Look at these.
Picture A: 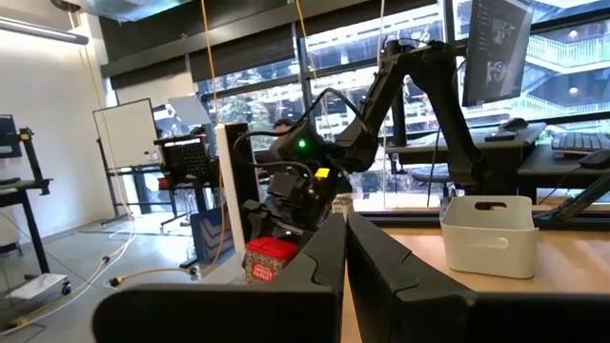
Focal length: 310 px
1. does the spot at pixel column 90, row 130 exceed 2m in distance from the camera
Yes
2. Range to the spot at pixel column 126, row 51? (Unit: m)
4.35m
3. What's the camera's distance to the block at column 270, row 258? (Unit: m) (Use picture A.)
0.40m
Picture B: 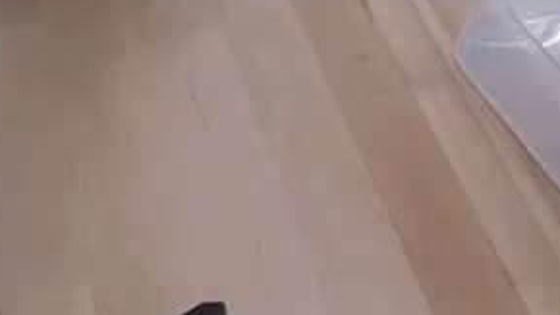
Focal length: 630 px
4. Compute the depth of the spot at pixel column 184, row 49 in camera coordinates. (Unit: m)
0.36m
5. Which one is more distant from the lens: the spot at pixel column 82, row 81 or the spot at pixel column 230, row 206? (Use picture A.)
The spot at pixel column 82, row 81
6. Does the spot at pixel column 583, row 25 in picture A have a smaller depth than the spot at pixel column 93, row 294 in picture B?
No
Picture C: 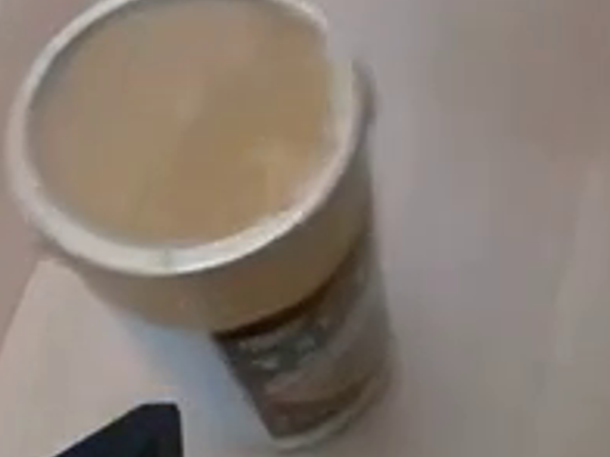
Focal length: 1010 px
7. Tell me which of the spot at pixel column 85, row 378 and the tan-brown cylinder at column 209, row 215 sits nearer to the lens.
The tan-brown cylinder at column 209, row 215
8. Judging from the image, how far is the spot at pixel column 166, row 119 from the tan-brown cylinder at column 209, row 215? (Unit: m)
0.02m
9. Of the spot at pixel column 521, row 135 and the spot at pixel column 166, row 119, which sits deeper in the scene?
The spot at pixel column 521, row 135
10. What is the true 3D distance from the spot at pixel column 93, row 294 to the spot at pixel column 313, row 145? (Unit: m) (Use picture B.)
0.13m
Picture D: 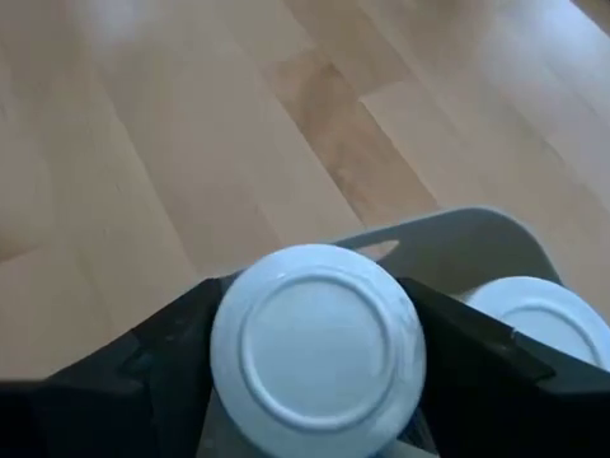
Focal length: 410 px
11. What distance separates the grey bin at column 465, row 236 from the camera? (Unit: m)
0.16m
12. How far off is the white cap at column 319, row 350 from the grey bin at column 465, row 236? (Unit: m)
0.10m
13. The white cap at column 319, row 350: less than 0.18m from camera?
Yes
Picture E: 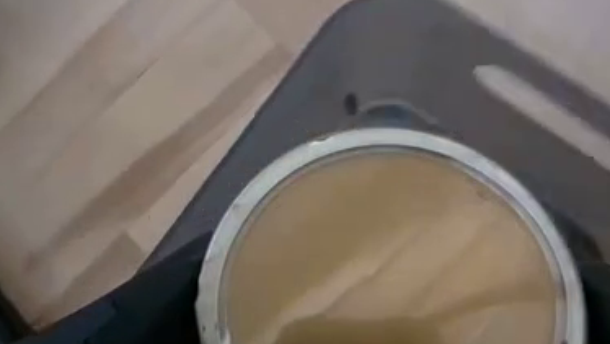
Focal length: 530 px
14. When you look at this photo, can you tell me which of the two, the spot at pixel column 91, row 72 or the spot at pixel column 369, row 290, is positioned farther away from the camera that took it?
The spot at pixel column 91, row 72
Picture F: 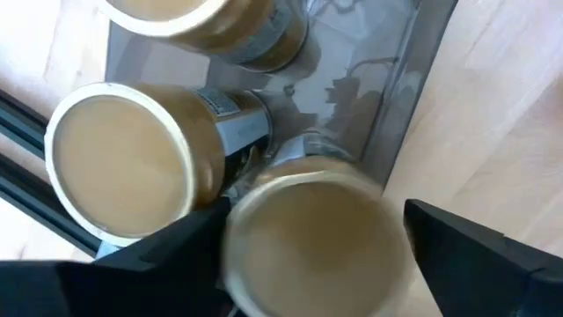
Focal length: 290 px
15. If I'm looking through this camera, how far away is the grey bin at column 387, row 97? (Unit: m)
0.18m
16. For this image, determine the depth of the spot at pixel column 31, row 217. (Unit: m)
0.25m
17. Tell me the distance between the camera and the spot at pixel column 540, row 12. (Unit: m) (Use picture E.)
0.23m
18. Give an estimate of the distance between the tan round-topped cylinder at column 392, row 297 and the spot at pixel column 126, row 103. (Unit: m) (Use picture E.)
0.19m
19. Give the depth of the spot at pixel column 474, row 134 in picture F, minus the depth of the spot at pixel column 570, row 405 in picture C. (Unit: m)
-0.06m
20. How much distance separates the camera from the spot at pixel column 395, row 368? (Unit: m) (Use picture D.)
0.08m
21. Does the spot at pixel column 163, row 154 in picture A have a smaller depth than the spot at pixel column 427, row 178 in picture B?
No
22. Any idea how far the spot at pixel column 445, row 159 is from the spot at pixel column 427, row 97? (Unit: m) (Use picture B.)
0.05m
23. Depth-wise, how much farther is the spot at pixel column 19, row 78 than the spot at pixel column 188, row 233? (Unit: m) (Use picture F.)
0.15m
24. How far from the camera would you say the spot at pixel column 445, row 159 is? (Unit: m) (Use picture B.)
0.34m
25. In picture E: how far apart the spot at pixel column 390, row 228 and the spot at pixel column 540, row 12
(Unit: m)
0.18m
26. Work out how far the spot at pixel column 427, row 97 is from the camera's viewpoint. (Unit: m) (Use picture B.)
0.37m
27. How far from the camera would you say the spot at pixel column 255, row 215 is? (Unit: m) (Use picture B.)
0.30m
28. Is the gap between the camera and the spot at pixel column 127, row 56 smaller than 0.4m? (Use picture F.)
Yes
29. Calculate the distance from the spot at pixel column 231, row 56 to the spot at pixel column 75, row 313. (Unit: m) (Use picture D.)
0.19m
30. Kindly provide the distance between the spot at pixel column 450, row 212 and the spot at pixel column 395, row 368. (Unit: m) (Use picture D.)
0.09m
